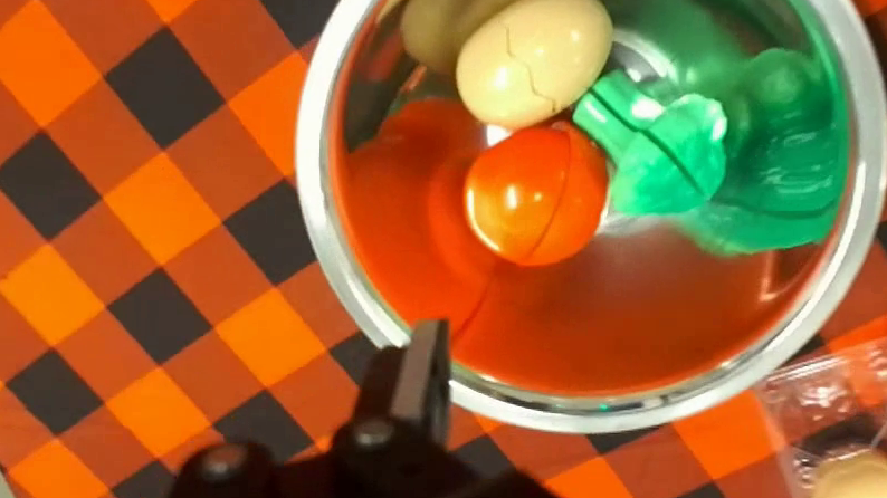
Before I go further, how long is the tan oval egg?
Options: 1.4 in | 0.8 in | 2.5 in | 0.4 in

2.5 in

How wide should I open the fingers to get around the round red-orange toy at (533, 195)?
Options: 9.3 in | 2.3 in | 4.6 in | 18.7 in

2.3 in

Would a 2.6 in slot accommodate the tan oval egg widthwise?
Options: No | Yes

Yes

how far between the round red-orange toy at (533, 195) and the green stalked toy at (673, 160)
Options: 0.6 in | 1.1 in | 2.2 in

2.2 in

